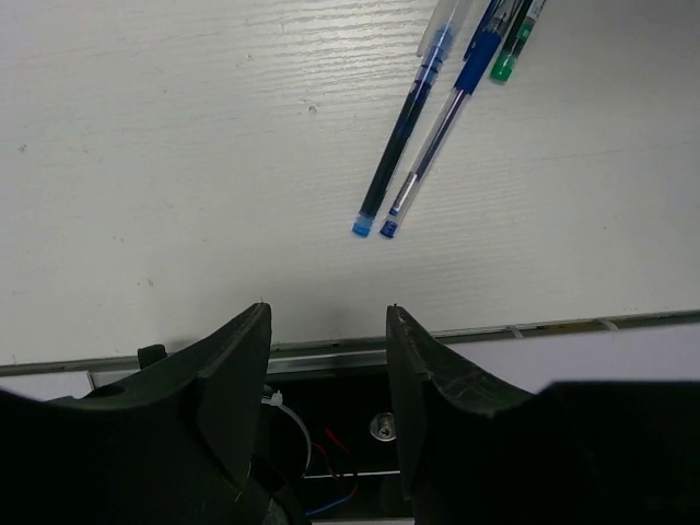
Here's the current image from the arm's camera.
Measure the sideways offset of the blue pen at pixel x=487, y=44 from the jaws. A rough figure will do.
Right by 8 cm
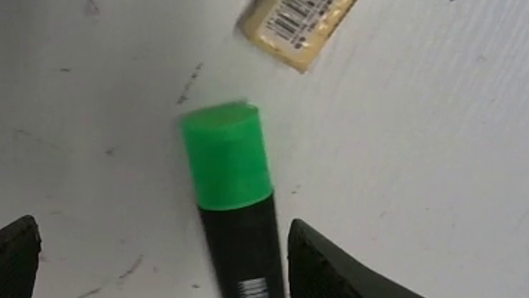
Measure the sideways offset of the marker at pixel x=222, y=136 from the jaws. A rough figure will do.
Right by 2 cm
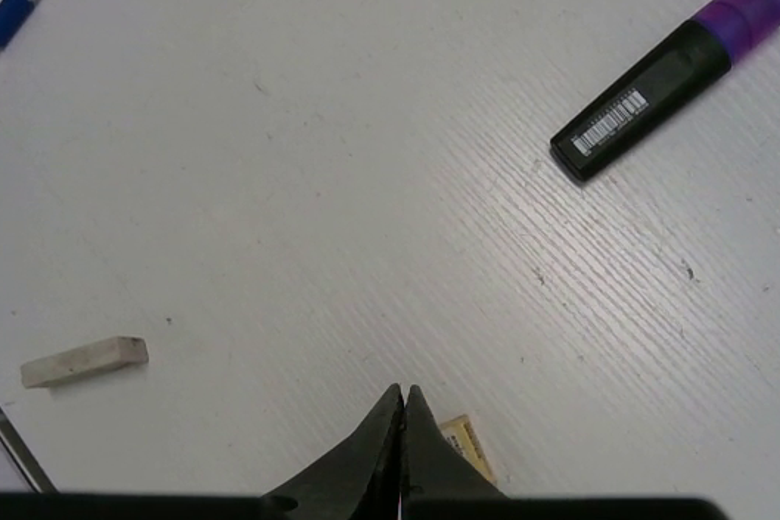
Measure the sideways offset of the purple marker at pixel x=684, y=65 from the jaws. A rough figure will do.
Right by 11 cm
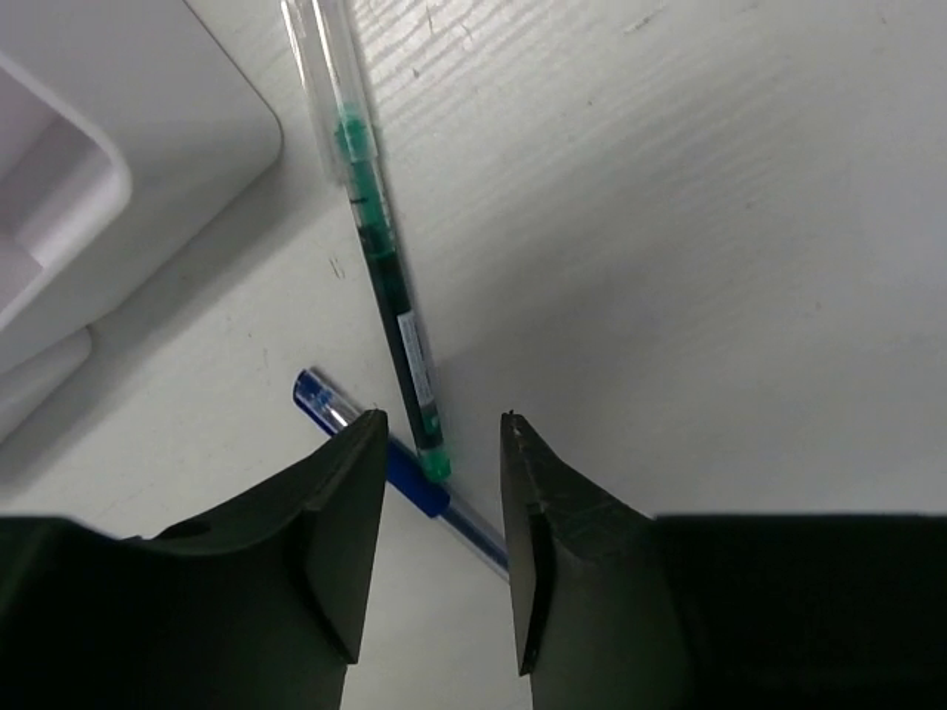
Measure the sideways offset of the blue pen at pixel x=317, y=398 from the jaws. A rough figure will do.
Left by 4 cm
